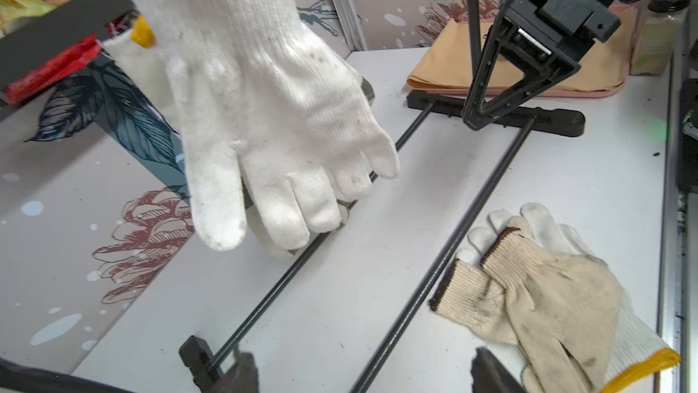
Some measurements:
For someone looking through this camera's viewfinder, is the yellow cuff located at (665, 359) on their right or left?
right

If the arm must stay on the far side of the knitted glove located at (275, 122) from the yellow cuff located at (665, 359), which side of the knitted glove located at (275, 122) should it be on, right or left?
left

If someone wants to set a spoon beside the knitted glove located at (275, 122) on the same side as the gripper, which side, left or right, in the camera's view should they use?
right

